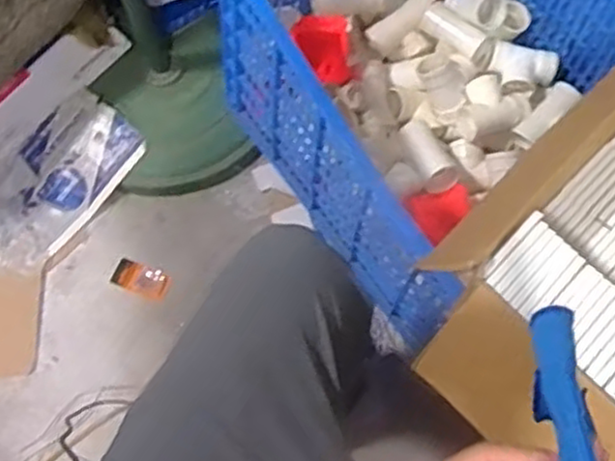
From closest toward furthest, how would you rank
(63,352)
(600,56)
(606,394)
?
(606,394), (600,56), (63,352)

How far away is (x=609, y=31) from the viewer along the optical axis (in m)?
1.01

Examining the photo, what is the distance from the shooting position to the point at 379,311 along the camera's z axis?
116.7 centimetres

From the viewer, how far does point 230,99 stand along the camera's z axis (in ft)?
4.12

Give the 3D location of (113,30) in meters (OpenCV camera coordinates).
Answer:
(-0.341, -0.354, 1.272)

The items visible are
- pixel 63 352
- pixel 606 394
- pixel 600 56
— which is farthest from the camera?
pixel 63 352

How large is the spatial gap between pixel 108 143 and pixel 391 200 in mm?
562

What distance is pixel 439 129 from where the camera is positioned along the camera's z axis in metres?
1.14

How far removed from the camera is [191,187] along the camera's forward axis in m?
1.28

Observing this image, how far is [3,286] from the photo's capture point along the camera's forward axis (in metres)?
1.20

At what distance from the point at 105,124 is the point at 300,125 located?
0.41 m

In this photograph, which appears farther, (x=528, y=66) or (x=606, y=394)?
(x=528, y=66)

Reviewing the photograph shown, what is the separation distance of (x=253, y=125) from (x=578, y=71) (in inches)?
21.56

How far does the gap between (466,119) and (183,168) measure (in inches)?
19.71

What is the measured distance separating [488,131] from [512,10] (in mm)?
224

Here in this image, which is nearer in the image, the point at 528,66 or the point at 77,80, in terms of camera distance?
the point at 528,66

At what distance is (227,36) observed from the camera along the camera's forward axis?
3.610 ft

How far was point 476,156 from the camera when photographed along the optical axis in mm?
1122

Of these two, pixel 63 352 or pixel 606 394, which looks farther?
pixel 63 352

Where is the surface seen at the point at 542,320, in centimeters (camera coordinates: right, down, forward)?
(12.1, 4.6, 36.4)

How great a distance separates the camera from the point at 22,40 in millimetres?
1105

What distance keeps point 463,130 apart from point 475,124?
0.071 feet

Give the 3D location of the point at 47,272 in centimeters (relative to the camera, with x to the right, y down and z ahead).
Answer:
(-43.1, 6.9, 121.6)
